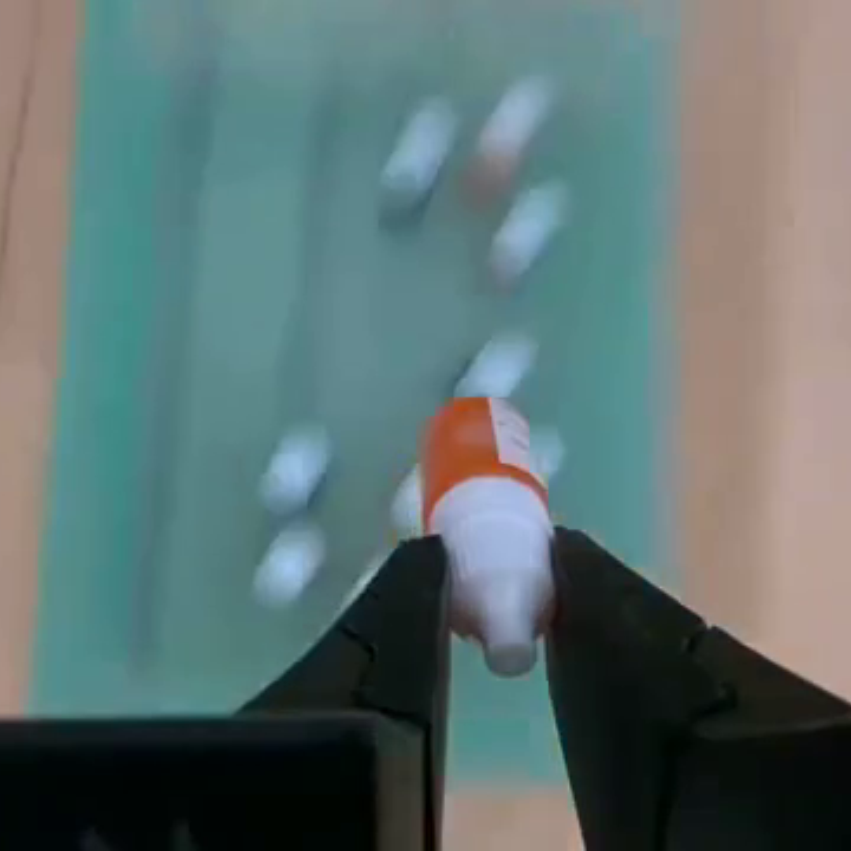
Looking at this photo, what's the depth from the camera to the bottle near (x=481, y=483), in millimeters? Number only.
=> 88
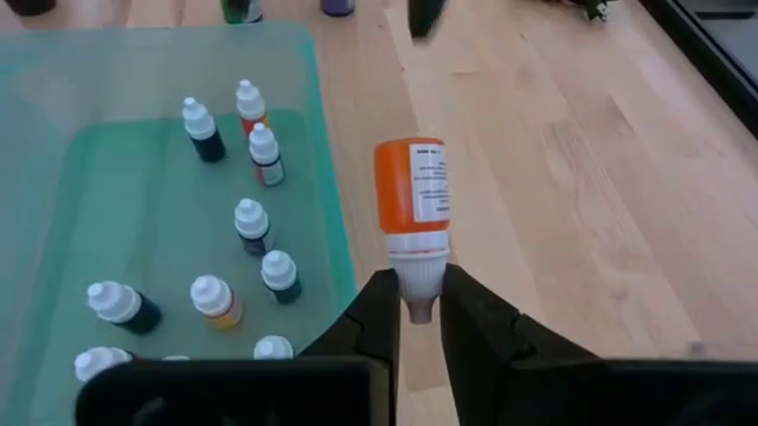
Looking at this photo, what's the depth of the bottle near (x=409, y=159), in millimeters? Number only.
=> 92
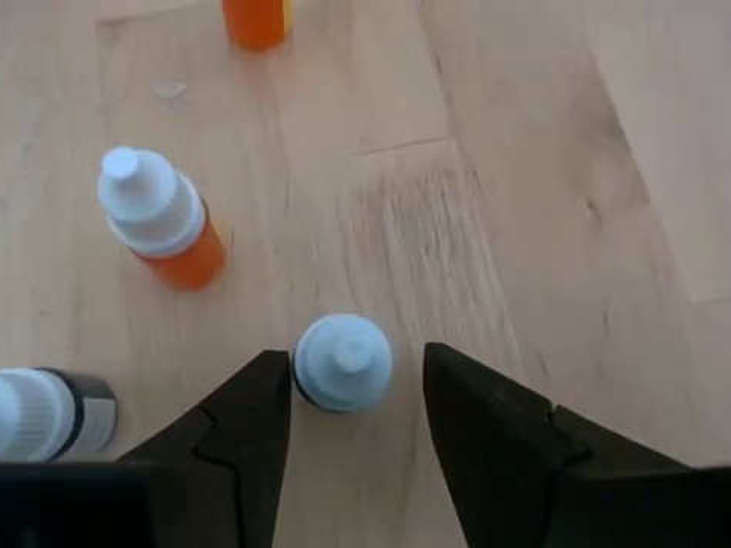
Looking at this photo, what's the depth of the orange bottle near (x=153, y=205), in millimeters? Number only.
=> 86
